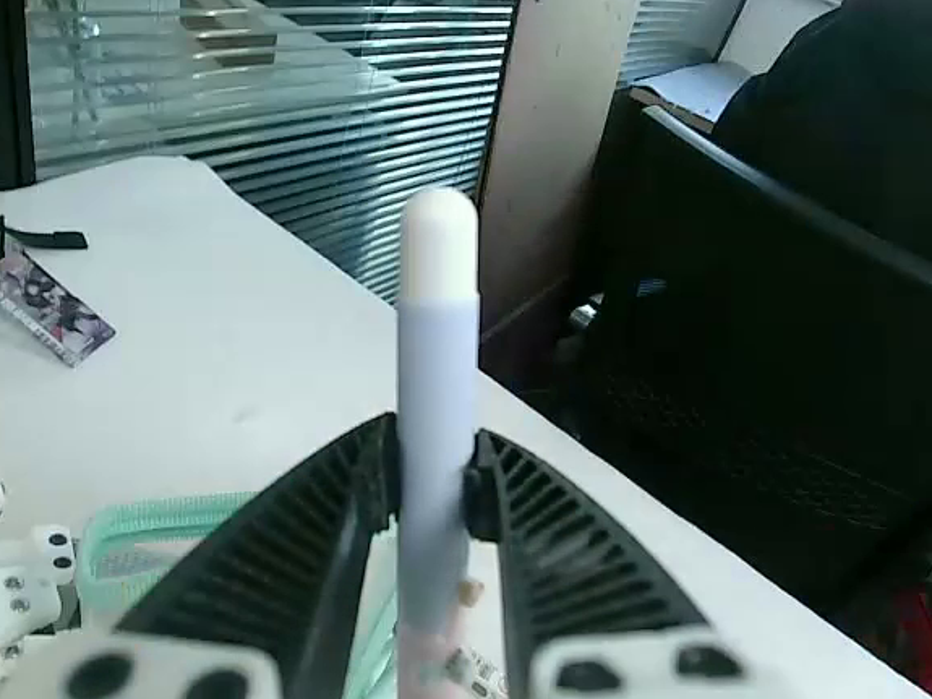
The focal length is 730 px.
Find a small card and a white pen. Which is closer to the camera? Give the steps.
Small card: at (39, 304), depth: about 53.4 cm
White pen: at (438, 355), depth: about 11.8 cm
Compare the depths: 11.8 < 53.4
Closer to the camera: white pen
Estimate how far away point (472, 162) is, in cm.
120.5
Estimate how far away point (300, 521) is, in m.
0.098
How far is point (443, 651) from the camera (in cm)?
12.3
